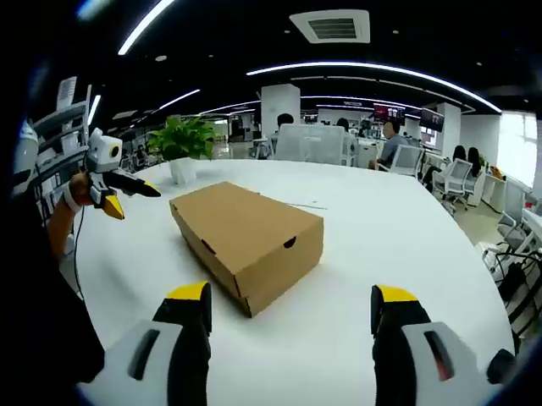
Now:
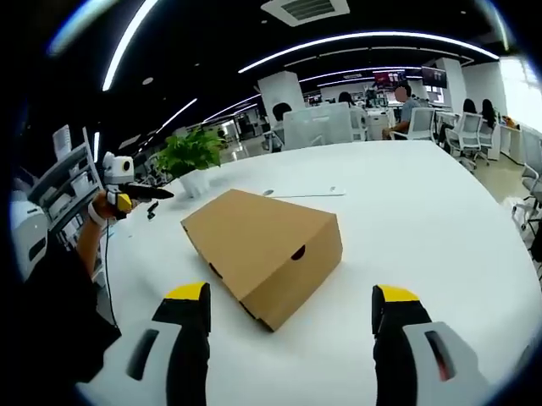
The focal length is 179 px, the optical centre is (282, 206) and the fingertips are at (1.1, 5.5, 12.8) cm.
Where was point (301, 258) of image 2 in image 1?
[290, 247]
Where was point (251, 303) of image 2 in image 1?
[241, 280]
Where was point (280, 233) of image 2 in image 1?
[274, 225]
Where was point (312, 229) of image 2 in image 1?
[303, 226]
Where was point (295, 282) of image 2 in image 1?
[280, 270]
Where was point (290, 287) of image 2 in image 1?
[276, 273]
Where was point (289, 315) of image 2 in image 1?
[268, 303]
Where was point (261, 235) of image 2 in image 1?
[255, 223]
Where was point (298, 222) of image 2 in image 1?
[289, 219]
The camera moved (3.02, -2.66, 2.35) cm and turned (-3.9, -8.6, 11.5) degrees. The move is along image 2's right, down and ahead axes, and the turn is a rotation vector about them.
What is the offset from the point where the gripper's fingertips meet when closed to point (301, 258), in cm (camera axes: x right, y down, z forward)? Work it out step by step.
In image 1: (290, 247)
Lens distortion: small
With the camera's turn undone = (290, 247) rotated by (3.9, 8.6, -11.5) degrees = (324, 230)
Disparity in y = 230 - 258 = -28 px
Pixels from centre = 230 - 206 = 24 px
Depth = (focal length * move down - pixels from centre * move ahead) / disparity = (179 * (-2.66) - 24 * 2.35) / (-28) = (-476.14 - 56.4) / (-28) = -532.54 / (-28) = 19.0 cm
Right of the camera: about 2.0 cm
Down from the camera: about 5.7 cm
From the fingertips = (right, down, depth) - fingertips = (2.0, 5.7, 19.0) - (1.1, 5.5, 12.8) = (0.9, 0.2, 6.2) cm
Is that point where the fingertips would close? no
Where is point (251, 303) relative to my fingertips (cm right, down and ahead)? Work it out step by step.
In image 1: (241, 280)
Lens distortion: too large to triangulate
Estimated depth: about 15.3 cm
Right of the camera: about -3.1 cm
Down from the camera: about 9.4 cm
From the fingertips = (right, down, depth) - fingertips = (-3.1, 9.4, 15.3) - (1.1, 5.5, 12.8) = (-4.2, 3.9, 2.5) cm
Is that point where the fingertips would close? no
